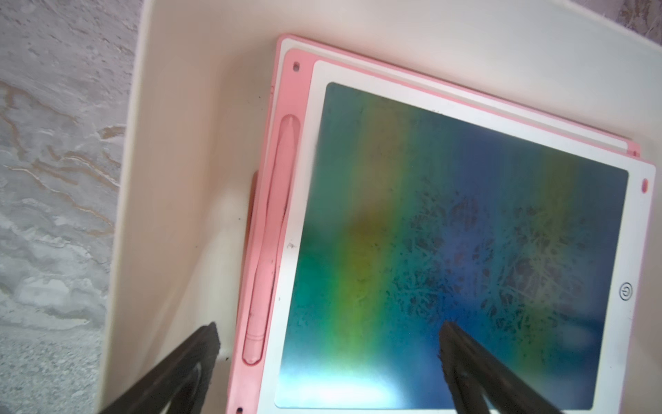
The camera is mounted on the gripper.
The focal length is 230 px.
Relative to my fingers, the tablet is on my right.
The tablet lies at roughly 143 mm from the camera.
